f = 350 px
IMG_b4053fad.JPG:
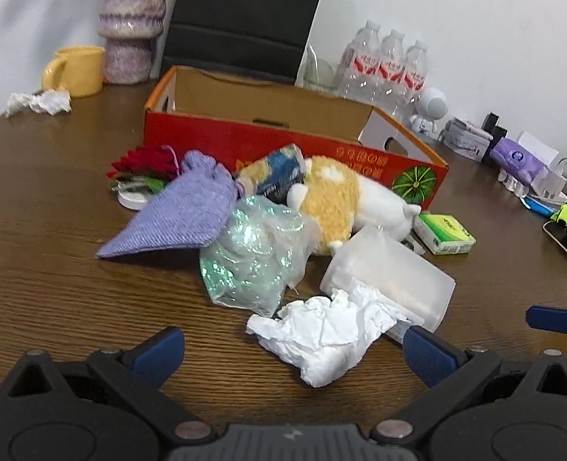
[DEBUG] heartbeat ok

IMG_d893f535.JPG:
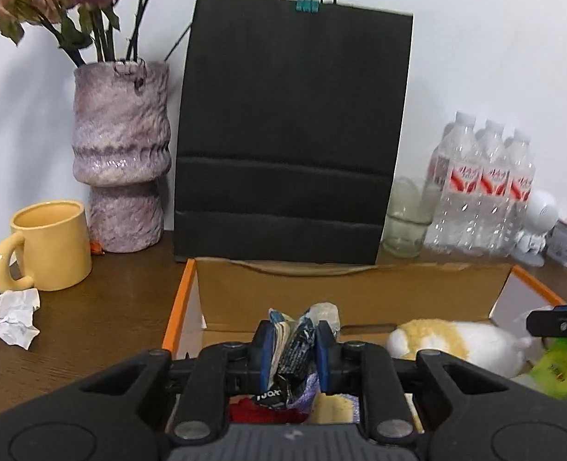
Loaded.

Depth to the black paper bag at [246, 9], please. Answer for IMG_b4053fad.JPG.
52.7cm
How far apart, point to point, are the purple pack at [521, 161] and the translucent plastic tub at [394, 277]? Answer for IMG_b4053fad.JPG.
65.2cm
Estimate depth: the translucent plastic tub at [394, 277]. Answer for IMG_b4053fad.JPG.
22.6cm
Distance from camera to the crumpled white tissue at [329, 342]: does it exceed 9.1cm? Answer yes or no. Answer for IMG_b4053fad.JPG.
yes
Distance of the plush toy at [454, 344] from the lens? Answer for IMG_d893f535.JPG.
21.5cm
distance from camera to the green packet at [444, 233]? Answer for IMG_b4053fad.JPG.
33.9cm
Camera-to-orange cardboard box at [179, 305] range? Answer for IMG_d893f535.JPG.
20.8cm
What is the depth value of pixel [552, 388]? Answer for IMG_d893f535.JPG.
19.9cm
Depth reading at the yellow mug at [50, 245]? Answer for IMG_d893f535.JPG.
30.1cm
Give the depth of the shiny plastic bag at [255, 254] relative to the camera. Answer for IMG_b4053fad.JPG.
20.4cm
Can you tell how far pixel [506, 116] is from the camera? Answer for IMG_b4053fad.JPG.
81.5cm
